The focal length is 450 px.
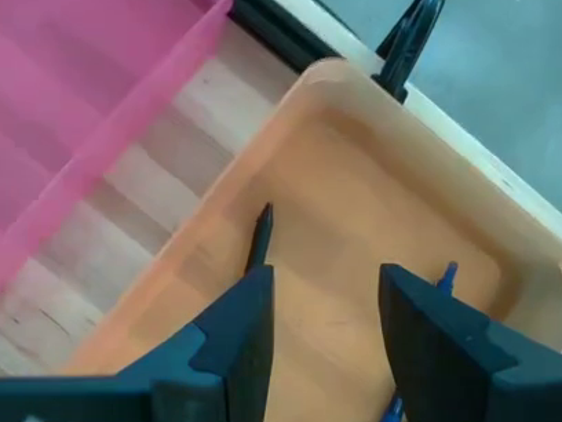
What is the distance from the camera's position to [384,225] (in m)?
0.282

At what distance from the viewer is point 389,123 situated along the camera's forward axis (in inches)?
9.51

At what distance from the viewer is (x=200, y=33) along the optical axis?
0.226m

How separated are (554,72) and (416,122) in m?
1.289

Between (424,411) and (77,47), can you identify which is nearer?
(424,411)

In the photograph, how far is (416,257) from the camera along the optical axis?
28.3 centimetres

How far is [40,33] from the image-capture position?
27.0cm

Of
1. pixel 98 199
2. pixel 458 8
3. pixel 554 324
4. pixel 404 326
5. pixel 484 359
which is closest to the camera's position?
pixel 484 359

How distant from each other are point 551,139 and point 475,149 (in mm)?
1145

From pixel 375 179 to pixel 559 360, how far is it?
226 mm

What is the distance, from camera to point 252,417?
7.7 cm

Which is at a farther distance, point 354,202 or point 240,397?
point 354,202

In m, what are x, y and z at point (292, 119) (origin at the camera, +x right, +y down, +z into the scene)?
(0.007, -0.056, 0.273)

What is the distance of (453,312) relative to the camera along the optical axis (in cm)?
7.8

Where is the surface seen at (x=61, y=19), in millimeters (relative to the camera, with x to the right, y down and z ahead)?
(-134, -116, 271)

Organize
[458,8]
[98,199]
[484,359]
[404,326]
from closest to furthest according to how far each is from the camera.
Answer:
1. [484,359]
2. [404,326]
3. [98,199]
4. [458,8]

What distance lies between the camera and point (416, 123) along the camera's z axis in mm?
224

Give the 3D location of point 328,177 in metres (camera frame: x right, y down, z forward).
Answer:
(0.030, -0.021, 0.281)

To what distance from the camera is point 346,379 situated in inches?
10.91

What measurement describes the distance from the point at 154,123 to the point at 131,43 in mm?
52

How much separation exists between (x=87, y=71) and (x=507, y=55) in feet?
4.157

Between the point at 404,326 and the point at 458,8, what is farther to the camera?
the point at 458,8

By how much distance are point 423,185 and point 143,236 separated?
0.174 metres
